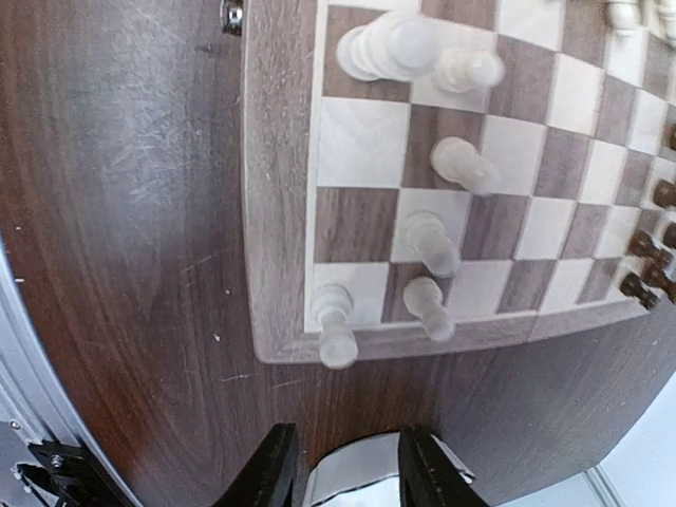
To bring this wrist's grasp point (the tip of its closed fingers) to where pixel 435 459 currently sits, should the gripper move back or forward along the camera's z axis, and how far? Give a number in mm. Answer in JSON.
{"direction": "back", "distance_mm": 21}

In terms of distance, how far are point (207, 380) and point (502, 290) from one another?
0.548 feet

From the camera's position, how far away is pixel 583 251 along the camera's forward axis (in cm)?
15.6

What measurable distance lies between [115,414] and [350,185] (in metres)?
0.221

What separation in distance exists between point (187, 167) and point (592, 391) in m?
0.397

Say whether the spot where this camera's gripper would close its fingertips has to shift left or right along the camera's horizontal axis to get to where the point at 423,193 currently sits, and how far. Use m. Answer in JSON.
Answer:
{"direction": "right", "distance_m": 0.027}

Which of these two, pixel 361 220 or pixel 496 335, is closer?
pixel 361 220

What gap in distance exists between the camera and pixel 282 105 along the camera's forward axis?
0.348 feet

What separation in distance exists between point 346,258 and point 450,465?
8.4 centimetres

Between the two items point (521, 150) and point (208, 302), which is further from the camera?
point (208, 302)

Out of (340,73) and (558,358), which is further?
(558,358)

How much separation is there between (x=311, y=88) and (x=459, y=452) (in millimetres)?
321

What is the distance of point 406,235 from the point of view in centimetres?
13.4

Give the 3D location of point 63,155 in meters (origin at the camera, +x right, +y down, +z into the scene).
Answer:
(-0.120, -0.041, 0.118)

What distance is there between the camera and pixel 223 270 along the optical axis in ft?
0.517

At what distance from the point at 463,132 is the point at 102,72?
141mm

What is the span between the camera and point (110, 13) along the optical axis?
0.096 meters

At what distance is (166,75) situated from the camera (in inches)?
4.48

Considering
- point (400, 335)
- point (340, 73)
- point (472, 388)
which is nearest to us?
point (340, 73)

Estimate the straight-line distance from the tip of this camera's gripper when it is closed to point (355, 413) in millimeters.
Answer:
142

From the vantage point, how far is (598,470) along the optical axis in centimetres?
47.8

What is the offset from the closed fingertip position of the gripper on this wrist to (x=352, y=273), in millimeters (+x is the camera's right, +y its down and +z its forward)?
(2, -46, 47)

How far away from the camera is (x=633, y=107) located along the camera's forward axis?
4.78 inches

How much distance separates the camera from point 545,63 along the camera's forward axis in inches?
4.29

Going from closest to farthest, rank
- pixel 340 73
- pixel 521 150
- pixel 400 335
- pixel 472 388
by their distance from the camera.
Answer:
1. pixel 340 73
2. pixel 521 150
3. pixel 400 335
4. pixel 472 388

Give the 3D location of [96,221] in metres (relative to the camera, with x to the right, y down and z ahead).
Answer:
(-0.111, -0.013, 0.135)

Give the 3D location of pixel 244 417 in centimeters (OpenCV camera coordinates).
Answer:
(-6.4, 10.8, 21.0)
